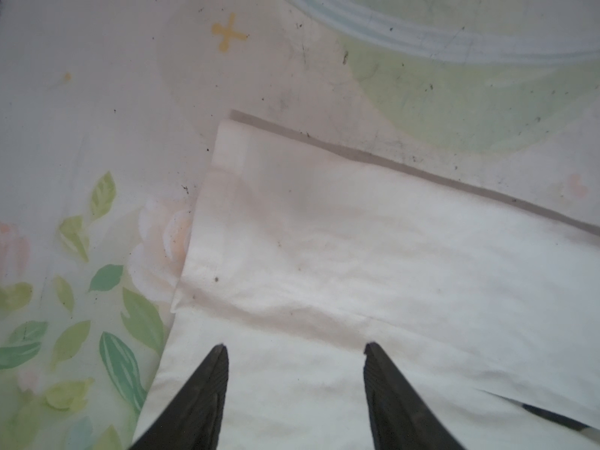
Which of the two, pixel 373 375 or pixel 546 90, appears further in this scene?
pixel 546 90

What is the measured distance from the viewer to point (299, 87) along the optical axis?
0.166 m

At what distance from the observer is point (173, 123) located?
16.9 centimetres

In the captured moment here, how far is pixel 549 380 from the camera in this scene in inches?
6.89

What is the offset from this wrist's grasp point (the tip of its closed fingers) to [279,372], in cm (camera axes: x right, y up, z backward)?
(-1.2, -4.6, -8.1)

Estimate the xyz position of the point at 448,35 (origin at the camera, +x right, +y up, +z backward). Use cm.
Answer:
(9.7, 11.6, -16.2)

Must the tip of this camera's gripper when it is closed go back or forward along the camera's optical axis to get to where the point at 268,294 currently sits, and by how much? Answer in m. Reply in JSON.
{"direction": "forward", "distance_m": 0.077}

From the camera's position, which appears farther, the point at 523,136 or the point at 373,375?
the point at 523,136

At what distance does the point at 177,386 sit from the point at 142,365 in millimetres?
32

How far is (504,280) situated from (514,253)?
0.018 metres

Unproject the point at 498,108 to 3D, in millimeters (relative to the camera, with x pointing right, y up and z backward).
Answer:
(131, 72, -165)

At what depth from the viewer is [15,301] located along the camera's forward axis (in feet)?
0.593

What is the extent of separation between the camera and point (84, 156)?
172 millimetres

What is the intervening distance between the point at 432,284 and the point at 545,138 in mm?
116

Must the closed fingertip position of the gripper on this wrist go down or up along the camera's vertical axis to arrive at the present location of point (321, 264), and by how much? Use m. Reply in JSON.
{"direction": "up", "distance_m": 0.024}

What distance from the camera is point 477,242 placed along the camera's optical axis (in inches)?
6.66

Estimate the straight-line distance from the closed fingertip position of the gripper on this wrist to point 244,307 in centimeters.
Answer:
8.7

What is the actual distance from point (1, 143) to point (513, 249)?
35.6 centimetres

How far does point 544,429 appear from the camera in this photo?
0.173 m

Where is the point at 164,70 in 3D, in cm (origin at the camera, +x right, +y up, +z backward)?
(-9.1, 9.7, -16.6)

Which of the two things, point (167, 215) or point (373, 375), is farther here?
point (167, 215)

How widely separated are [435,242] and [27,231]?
0.282 meters

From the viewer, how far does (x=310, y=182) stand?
0.167 metres

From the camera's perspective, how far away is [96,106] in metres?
0.169

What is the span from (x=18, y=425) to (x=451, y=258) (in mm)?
331
